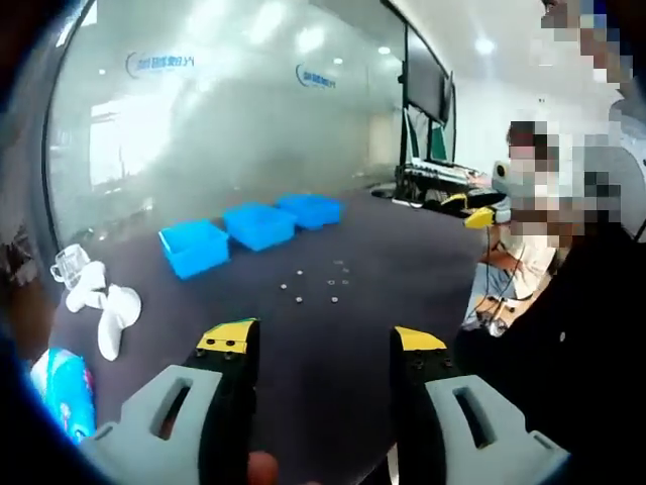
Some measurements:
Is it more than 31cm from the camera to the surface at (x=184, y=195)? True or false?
true

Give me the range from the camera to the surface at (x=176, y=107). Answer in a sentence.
Along the camera's viewing axis, the surface at (x=176, y=107) is 42.1cm out.

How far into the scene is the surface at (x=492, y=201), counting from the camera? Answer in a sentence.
The surface at (x=492, y=201) appears at a camera distance of 31.9cm.

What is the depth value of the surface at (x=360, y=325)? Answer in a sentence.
Seen from the camera, the surface at (x=360, y=325) lies at a depth of 24.9cm.

